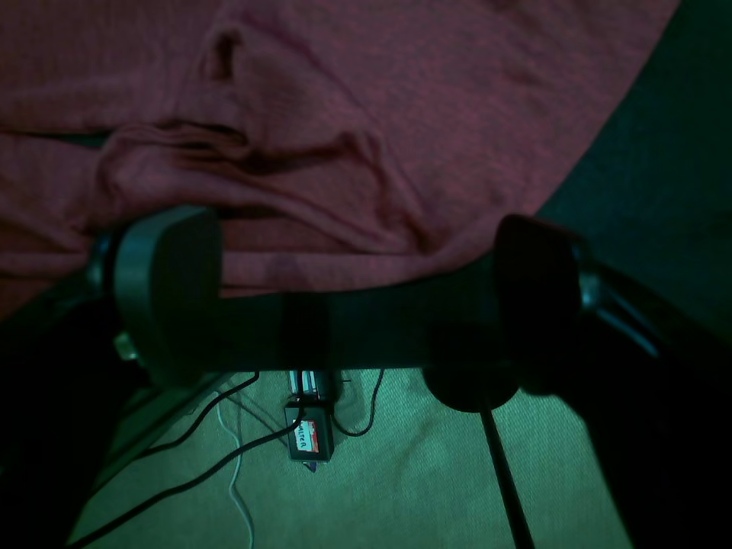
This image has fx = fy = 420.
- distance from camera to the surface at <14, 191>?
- 19.2 cm
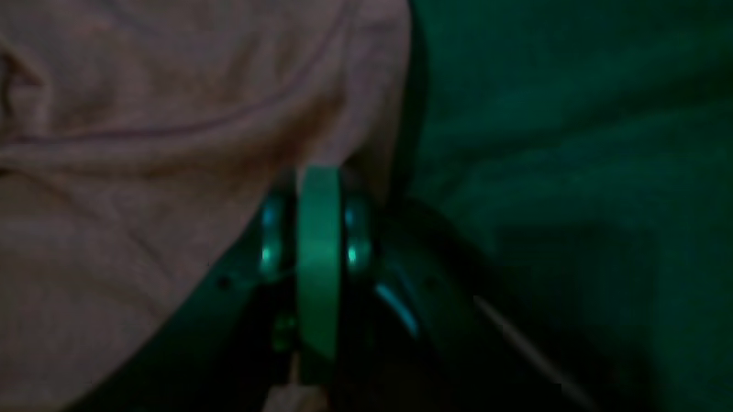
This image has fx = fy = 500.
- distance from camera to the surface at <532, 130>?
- 15.8 cm
